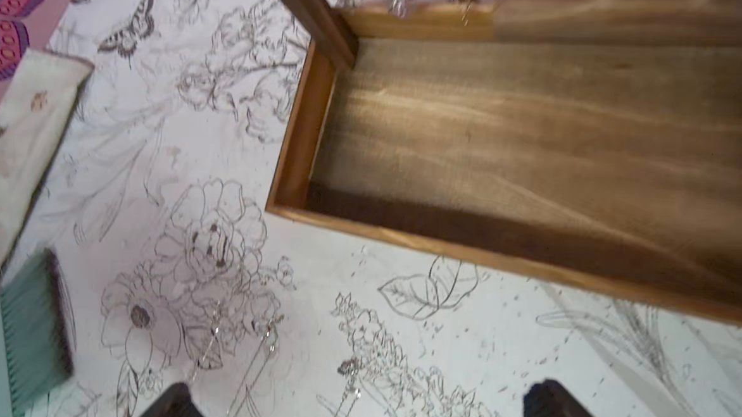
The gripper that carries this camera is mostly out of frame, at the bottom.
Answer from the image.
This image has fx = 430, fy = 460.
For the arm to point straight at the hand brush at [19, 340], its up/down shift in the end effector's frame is 21.6 cm down.
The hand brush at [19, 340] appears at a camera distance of 38.5 cm.
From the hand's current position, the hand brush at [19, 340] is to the left.
